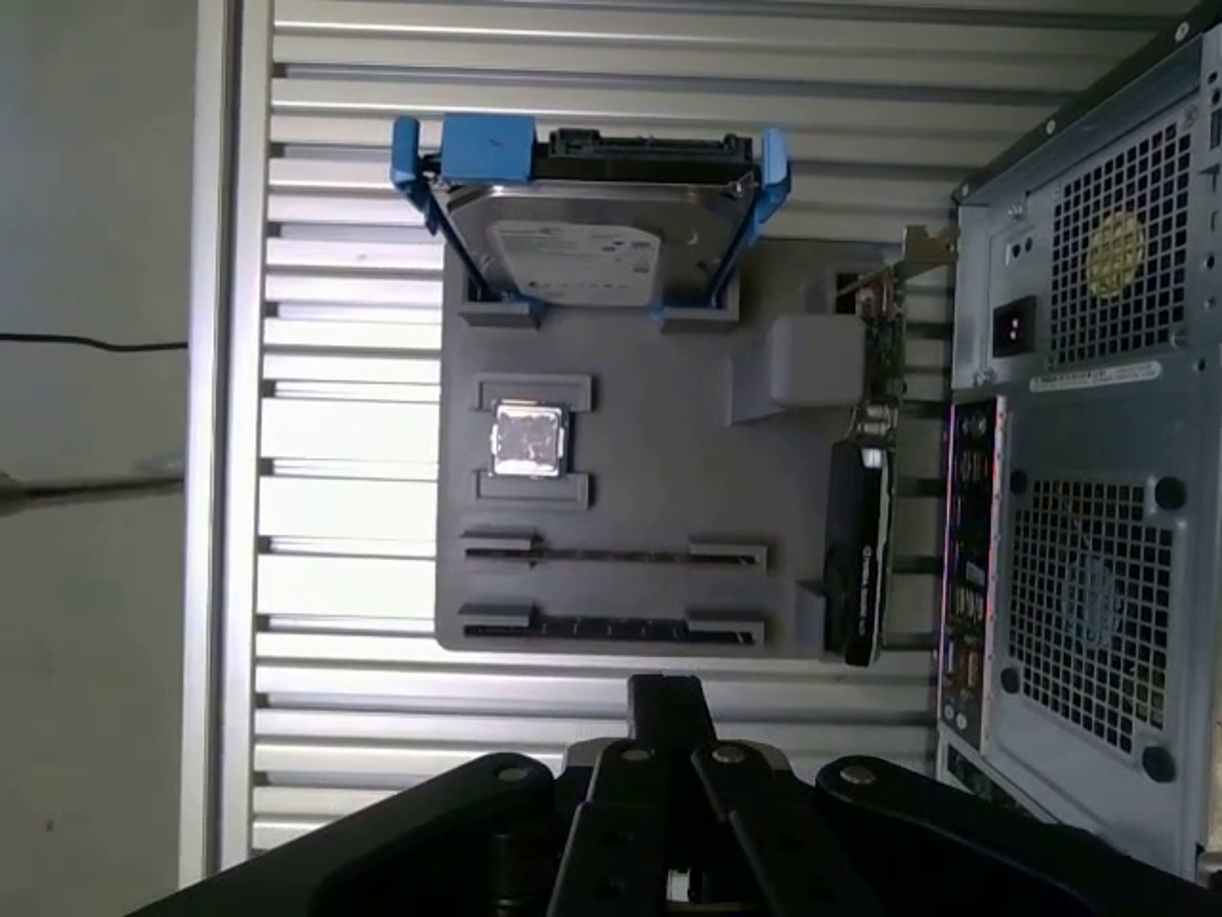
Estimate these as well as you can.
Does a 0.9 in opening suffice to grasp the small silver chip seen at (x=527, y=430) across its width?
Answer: nope
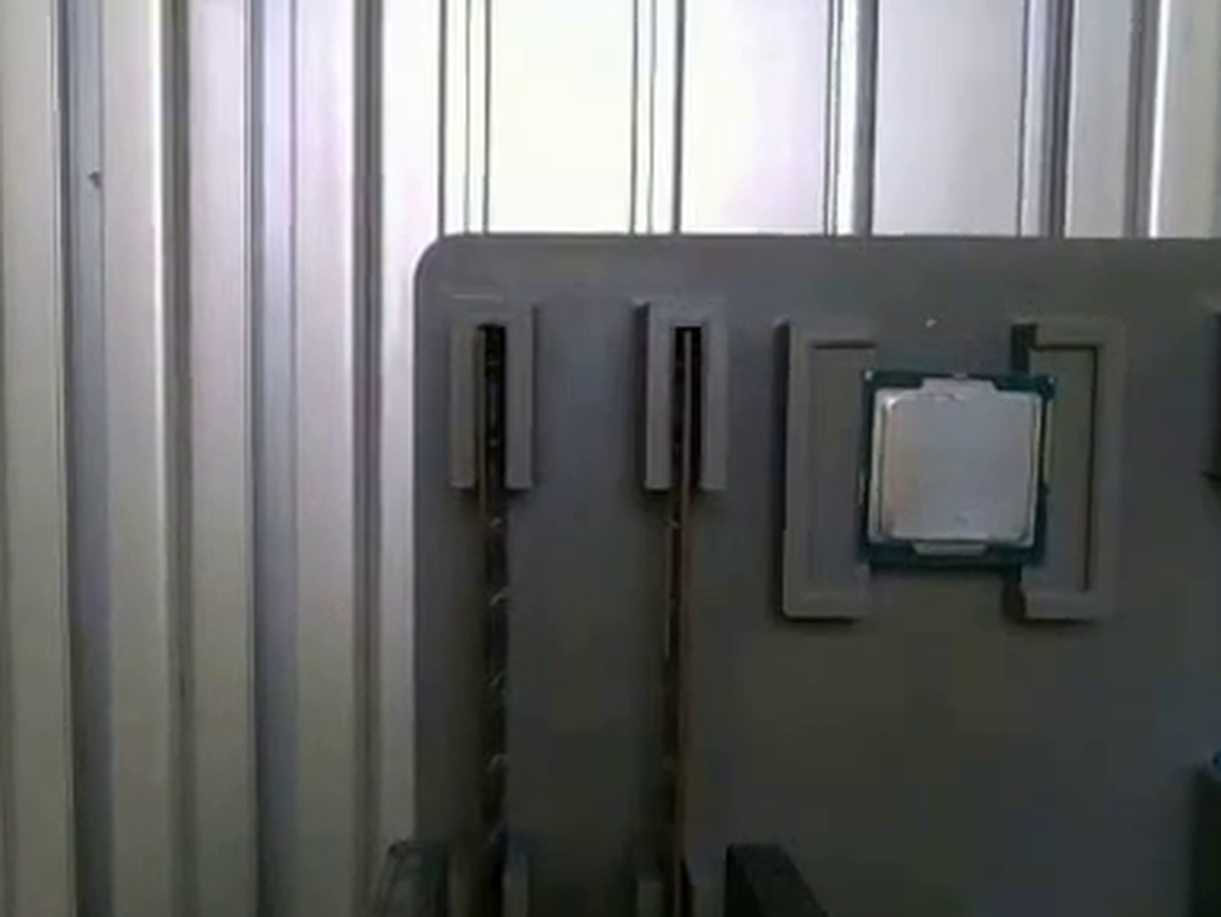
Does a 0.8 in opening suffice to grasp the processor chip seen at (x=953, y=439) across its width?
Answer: nope
